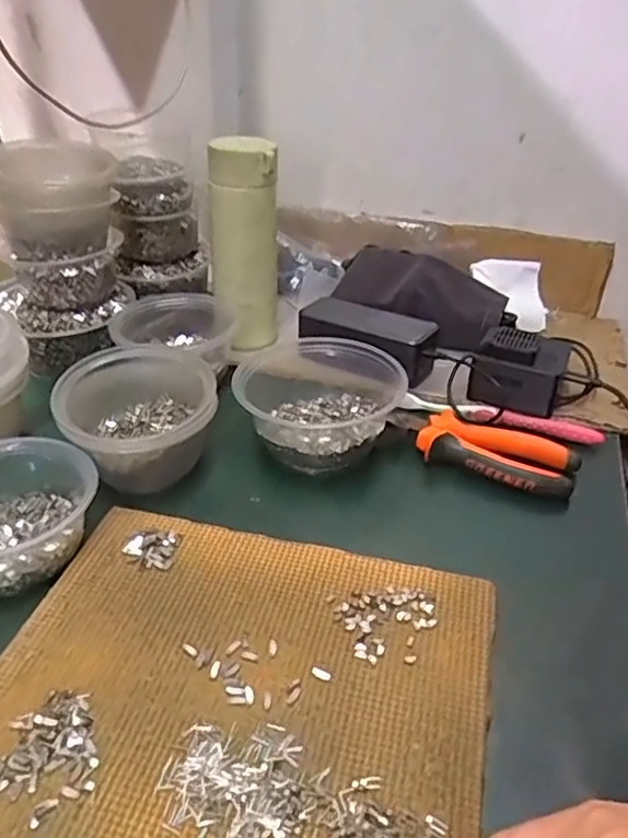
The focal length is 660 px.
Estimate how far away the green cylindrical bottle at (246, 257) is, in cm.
64.4
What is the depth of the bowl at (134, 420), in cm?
50.7
